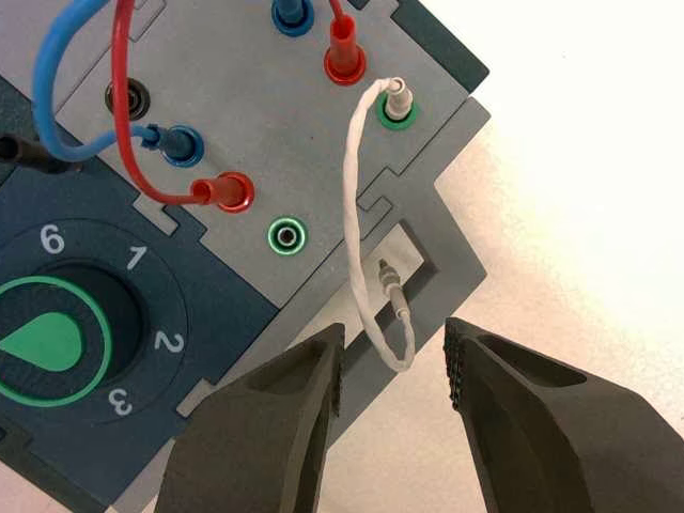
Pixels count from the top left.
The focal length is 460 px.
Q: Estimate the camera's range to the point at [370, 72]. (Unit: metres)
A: 0.151 metres
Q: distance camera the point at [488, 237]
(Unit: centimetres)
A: 24.4 centimetres
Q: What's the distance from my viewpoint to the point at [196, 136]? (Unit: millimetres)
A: 152 millimetres
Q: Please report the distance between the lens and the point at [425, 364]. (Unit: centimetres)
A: 25.4 centimetres
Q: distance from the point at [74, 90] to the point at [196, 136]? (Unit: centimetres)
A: 4.3 centimetres
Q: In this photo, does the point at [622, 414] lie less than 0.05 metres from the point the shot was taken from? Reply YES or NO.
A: NO
